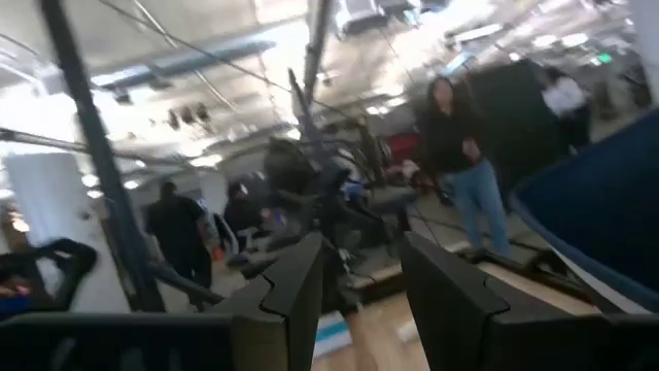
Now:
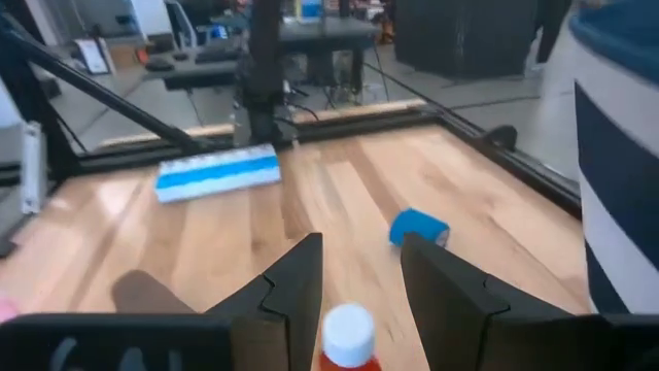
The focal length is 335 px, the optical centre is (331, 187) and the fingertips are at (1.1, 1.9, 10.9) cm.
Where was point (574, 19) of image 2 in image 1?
[515, 194]
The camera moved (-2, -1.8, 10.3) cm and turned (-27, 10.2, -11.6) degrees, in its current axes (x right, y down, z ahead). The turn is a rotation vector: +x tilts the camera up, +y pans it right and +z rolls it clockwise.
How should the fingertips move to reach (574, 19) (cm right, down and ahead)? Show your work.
Same point in image 1: (515, 194)
Lens distortion: small
Corrected for the turn = (515, 194) rotated by (27, -10.2, 11.6) degrees = (465, 65)
Shift in x = 465 - 574 = -109 px
Pixels from centre = 465 - 331 = 134 px
Depth = (focal length * move right - pixels from centre * move ahead) / shift = (335 * (-2) - 134 * 10.3) / (-109) = (-670 - 1380.2) / (-109) = -2050.2 / (-109) = 18.8 cm
Right of the camera ≈ 13.8 cm
Down from the camera ≈ -9.6 cm
From the fingertips = (right, down, depth) - fingertips = (13.8, -9.6, 18.8) - (1.1, 1.9, 10.9) = (12.7, -11.5, 7.9) cm
Between the fingers? no
